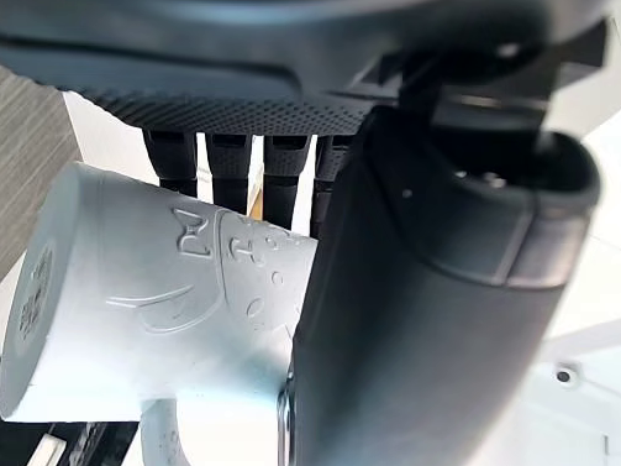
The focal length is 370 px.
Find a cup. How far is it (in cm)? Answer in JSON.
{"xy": [135, 312], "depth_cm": 8.2}
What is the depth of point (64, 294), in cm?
7.5
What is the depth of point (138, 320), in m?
0.082
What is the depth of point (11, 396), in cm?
8.8
